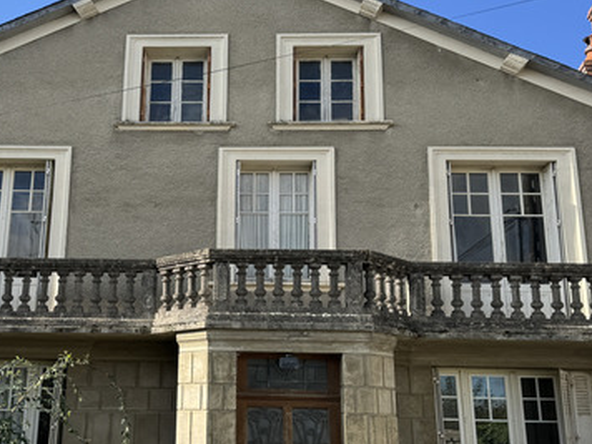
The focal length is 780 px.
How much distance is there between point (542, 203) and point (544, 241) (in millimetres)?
586

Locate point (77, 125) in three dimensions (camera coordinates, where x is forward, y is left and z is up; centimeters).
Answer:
(1166, 332, 148)

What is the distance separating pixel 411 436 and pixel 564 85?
571 centimetres

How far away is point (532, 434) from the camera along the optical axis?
11.2 meters

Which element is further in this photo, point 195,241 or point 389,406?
point 195,241

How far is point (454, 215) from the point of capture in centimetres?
1194

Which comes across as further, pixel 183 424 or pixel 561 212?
pixel 561 212

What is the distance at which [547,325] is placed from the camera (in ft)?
34.4

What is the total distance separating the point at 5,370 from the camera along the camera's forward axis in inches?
335

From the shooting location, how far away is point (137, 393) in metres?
10.4

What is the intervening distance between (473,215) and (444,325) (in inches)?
92.3

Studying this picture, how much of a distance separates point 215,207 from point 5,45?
432cm

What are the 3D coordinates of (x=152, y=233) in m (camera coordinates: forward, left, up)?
(11.20, 2.09, -0.16)

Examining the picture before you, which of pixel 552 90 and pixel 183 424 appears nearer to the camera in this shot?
pixel 183 424

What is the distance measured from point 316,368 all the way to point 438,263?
219 cm

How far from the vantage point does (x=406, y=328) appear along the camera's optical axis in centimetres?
992

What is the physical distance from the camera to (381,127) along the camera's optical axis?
1201 cm

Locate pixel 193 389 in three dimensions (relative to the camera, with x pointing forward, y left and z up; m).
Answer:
(9.10, 1.21, -1.99)

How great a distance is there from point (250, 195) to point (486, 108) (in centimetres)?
373

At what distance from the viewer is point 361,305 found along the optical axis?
9.50 metres

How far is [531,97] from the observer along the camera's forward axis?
12.4 metres
